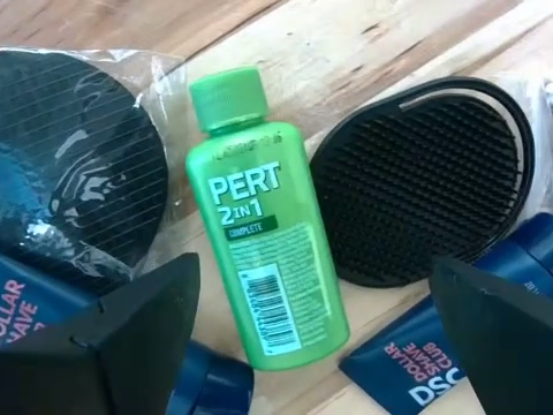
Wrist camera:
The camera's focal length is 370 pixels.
- What's the depth of the black brush disc @ (429, 183) in this frame?
- Close to 14.5 centimeters.
- The wrapped black disc @ (36, 161) is how far from the camera?
- 11.3 centimeters.
- Find the true width of the green bottle.
- Roughly 3.7 centimeters.
- Along whichever side is longest, how long is the green bottle?
- I'd put the green bottle at 9.6 centimeters.
- Let me check the distance from the wrapped black disc @ (36, 161) to the green bottle @ (259, 231).
- About 7.2 centimeters.
